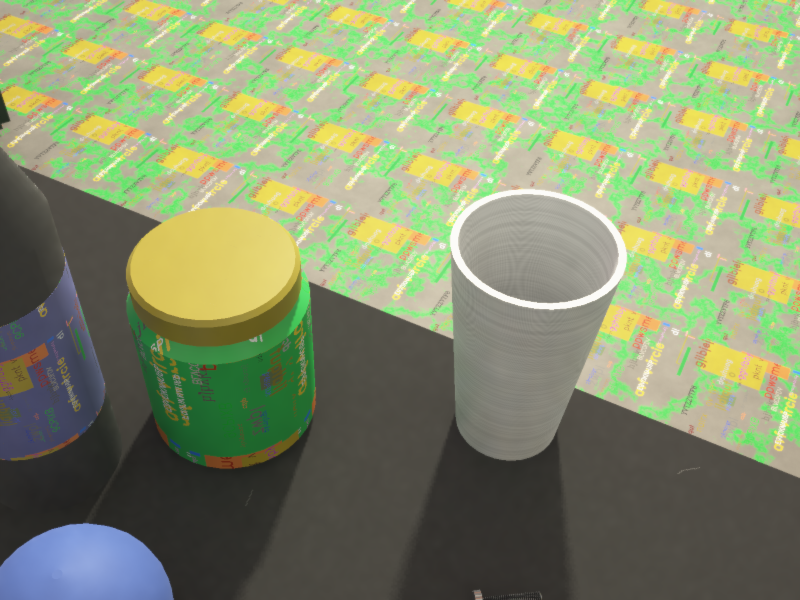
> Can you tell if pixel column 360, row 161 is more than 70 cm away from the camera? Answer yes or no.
Yes.
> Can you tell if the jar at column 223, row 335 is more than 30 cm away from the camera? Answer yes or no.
Yes.
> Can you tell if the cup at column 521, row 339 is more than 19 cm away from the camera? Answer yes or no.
Yes.
